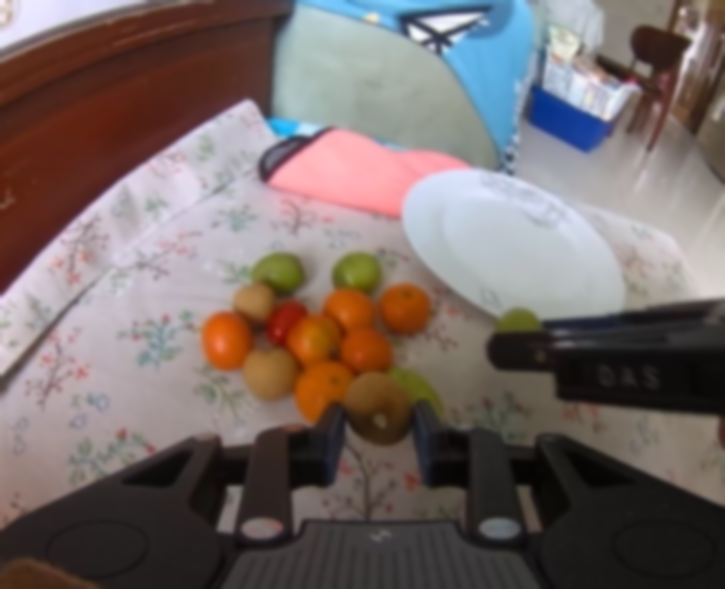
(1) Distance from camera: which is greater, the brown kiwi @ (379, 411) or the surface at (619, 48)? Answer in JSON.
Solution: {"value": "surface at (619, 48)"}
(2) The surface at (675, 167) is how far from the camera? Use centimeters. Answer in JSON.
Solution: {"value_cm": 188.5}
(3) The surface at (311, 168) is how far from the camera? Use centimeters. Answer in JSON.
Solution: {"value_cm": 34.9}
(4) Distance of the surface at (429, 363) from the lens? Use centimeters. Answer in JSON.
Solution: {"value_cm": 24.0}
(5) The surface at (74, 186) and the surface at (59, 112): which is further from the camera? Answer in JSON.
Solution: {"value": "surface at (74, 186)"}
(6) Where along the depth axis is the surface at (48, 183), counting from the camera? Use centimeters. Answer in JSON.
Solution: {"value_cm": 23.3}
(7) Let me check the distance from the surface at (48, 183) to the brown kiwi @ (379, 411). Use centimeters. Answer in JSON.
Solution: {"value_cm": 29.3}
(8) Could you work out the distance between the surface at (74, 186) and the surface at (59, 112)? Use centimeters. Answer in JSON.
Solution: {"value_cm": 6.5}
